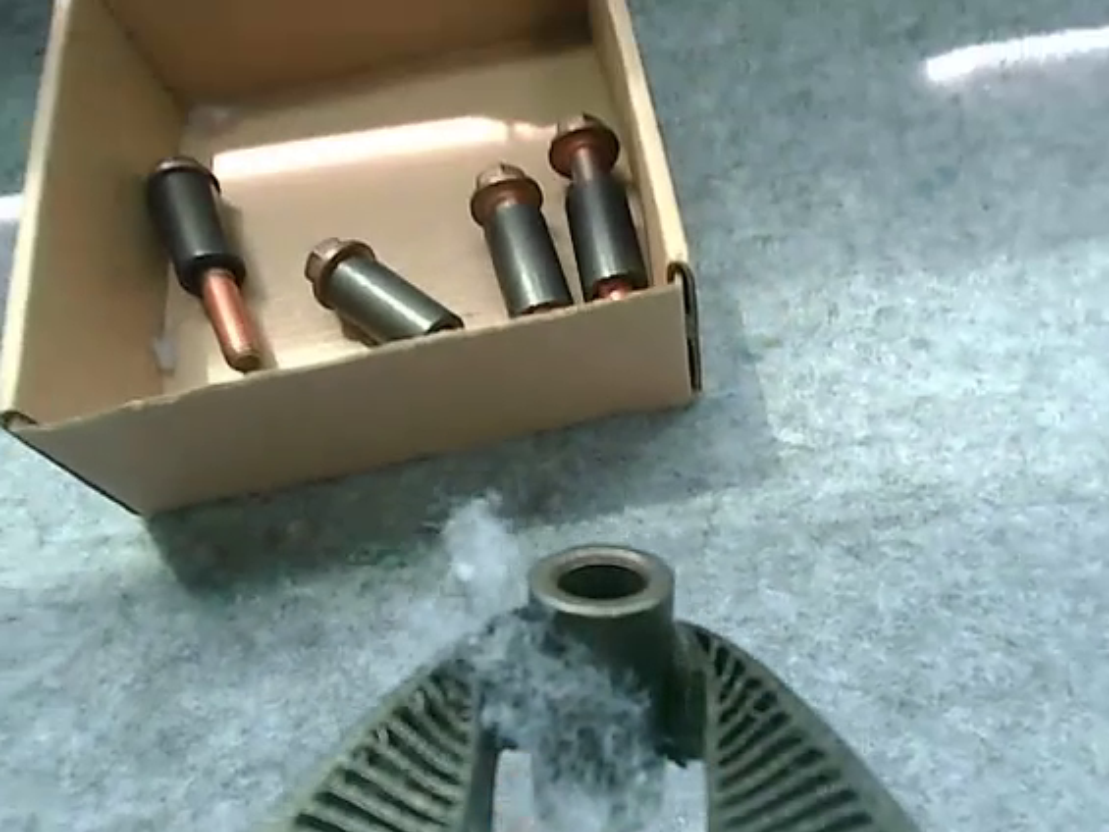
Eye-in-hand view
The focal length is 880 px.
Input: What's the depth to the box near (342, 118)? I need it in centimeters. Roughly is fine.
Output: 28 cm, roughly.
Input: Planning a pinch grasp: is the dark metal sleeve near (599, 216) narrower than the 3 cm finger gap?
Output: Yes
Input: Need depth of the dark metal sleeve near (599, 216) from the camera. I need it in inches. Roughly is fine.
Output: Roughly 9 in.
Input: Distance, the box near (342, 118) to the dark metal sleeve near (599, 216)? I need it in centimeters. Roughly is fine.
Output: Looks like 11 cm.
